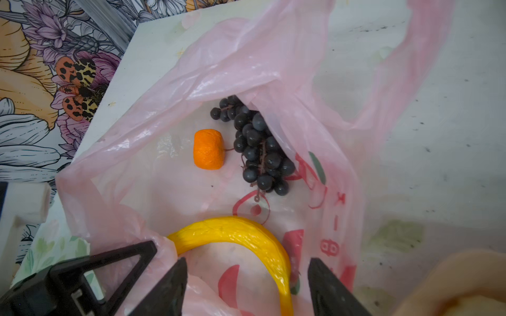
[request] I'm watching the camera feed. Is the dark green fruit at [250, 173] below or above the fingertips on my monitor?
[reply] above
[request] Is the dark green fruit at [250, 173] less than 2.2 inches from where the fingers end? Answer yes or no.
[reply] no
